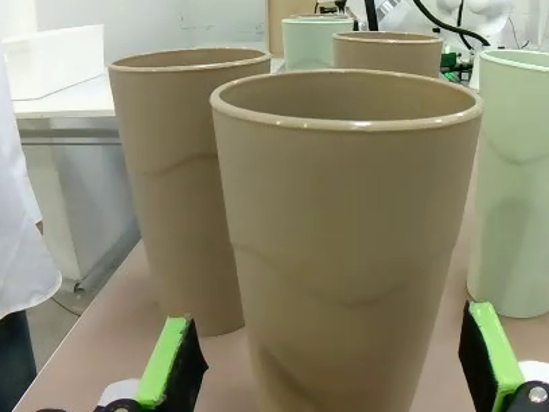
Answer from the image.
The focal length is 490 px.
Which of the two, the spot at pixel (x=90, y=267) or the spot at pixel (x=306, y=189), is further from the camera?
the spot at pixel (x=90, y=267)
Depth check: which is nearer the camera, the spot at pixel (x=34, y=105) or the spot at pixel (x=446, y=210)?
the spot at pixel (x=446, y=210)
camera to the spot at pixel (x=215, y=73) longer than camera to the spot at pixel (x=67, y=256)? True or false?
false
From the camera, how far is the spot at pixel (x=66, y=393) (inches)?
9.4 inches
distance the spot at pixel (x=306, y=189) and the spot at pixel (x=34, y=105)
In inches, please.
41.7 inches
